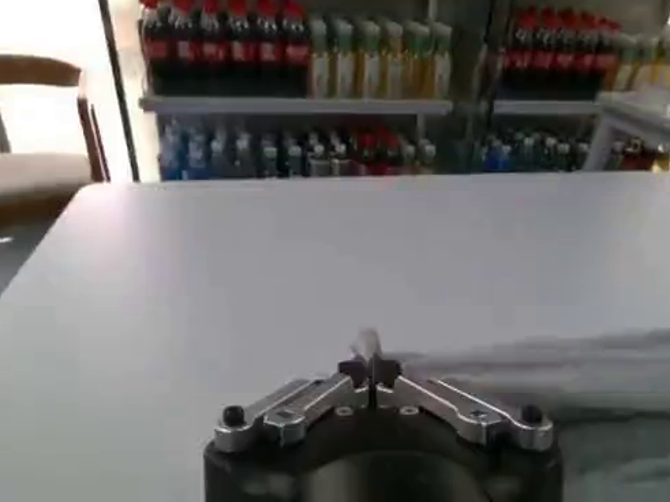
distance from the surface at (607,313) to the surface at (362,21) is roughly 1.165 m
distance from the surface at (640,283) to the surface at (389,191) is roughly 0.294 m
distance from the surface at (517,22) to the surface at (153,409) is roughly 1.488 m
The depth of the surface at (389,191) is 0.583 m.
